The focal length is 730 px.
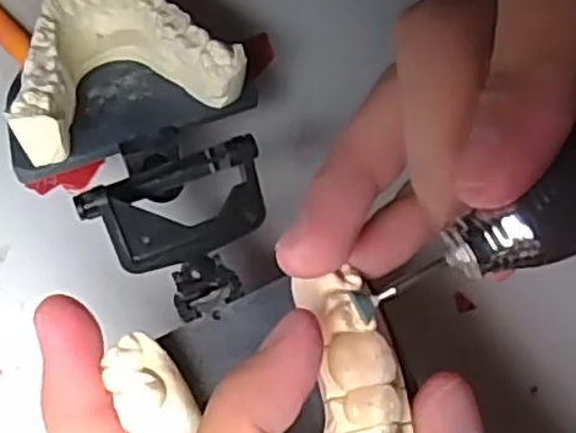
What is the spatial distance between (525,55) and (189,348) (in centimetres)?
9.9

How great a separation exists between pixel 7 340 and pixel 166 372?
8.6 centimetres

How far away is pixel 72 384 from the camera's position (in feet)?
0.486

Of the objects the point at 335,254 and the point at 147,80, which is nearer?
the point at 335,254

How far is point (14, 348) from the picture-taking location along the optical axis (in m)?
0.219

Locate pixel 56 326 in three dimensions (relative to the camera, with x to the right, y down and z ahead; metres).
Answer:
(-0.048, 0.023, 0.151)

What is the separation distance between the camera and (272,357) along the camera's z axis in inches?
5.42

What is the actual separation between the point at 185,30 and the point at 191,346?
0.090 m

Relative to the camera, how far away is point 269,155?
0.236 m

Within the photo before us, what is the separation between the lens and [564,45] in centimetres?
12.5

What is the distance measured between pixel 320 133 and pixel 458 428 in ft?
0.362

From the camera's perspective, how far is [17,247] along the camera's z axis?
226 millimetres

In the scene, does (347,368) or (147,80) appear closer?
(347,368)

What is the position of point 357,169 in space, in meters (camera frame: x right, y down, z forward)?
(0.015, -0.010, 0.158)

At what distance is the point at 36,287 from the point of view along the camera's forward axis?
223 mm

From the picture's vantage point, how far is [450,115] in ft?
0.473

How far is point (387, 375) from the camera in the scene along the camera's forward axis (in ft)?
0.489

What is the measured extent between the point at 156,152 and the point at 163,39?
0.036m

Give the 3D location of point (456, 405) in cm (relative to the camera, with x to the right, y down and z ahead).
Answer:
(3.5, 3.9, 16.0)

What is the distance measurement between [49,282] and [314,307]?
0.101m
